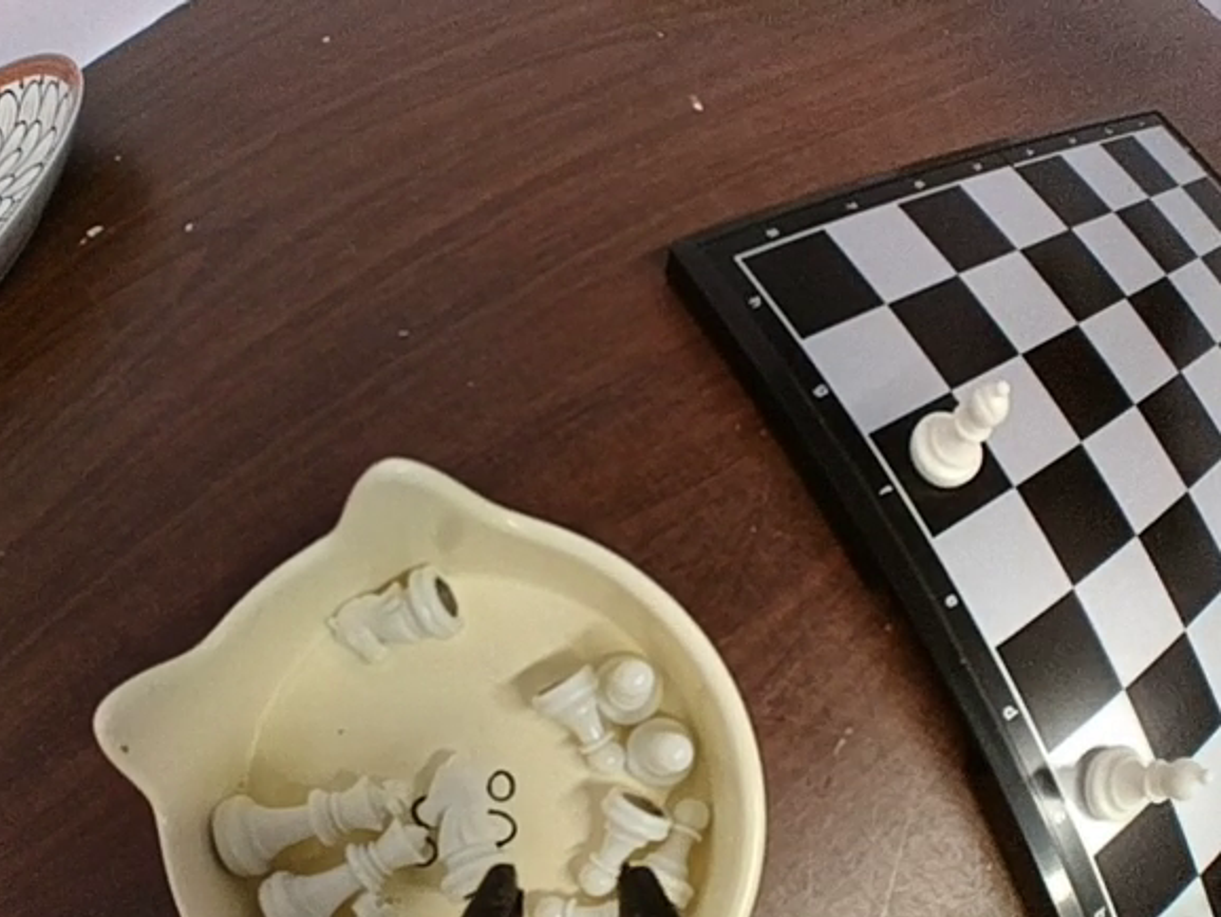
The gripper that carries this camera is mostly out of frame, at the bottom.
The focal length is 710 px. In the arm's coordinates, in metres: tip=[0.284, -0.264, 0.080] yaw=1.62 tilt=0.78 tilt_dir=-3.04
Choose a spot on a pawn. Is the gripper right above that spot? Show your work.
Pawn: pixel (636, 825)
Where the gripper would land: (584, 857)
Gap right in the image ≈ 0.011 m
Gap up in the image ≈ 0.008 m
Image right, in the arm's axes = (cos(yaw), sin(yaw)) = (cos(1.62), sin(1.62)) = (-0.049, 0.999)
Image up, in the arm's axes = (-sin(yaw), cos(yaw)) = (-0.999, -0.049)
Move = gap right × image right + gap up × image up = 0.011 × (-0.049, 0.999) + 0.008 × (-0.999, -0.049) = (-0.009, 0.011) m
New position = tip + move = (0.284, -0.264) + (-0.009, 0.011) = (0.275, -0.253) m
Distance to move = √((-0.009)² + 0.011²) = 0.014 m
Lined up (within 0.02 m)? 0.014 < 0.02, so yes
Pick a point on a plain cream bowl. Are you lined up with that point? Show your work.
Plain cream bowl: pixel (271, 713)
Where the gripper would land: (584, 857)
Gap right in the image ≈ -0.077 m
Gap up in the image ≈ 0.030 m
Image right, in the arm's axes = (cos(yaw), sin(yaw)) = (cos(1.62), sin(1.62)) = (-0.049, 0.999)
Image up, in the arm's axes = (-sin(yaw), cos(yaw)) = (-0.999, -0.049)
Move = gap right × image right + gap up × image up = -0.077 × (-0.049, 0.999) + 0.030 × (-0.999, -0.049) = (-0.026, -0.078) m
New position = tip + move = (0.284, -0.264) + (-0.026, -0.078) = (0.258, -0.342) m
Distance to move = √((-0.026)² + (-0.078)²) = 0.082 m
Lined up (within 0.02 m)? 0.082 ≥ 0.02, so no
